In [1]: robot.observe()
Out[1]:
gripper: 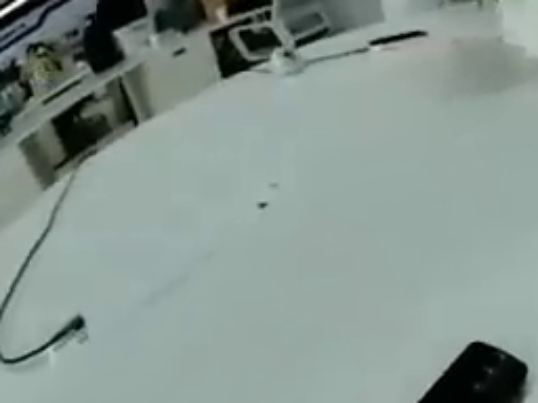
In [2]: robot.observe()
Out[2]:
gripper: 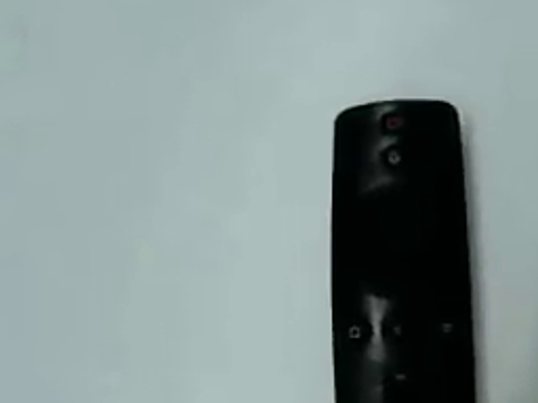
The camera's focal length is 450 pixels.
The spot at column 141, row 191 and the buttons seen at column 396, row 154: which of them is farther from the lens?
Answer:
The spot at column 141, row 191.
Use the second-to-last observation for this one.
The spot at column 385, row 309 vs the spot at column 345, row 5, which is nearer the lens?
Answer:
The spot at column 385, row 309.
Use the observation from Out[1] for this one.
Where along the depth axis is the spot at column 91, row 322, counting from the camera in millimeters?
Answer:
384 mm.
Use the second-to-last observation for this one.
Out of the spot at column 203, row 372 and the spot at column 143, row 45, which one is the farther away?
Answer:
The spot at column 143, row 45.
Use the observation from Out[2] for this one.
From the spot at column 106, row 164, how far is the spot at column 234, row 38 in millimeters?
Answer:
71 mm.
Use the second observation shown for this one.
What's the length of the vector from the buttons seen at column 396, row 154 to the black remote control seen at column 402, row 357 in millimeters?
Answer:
52 mm.
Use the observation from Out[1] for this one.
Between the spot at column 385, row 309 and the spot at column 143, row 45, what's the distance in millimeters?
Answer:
3102 mm.
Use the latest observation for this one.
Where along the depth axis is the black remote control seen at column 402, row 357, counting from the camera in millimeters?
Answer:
96 mm.
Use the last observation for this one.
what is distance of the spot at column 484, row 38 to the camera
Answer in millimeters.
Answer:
136 mm.
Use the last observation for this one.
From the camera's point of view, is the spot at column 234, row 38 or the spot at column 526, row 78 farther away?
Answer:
The spot at column 234, row 38.
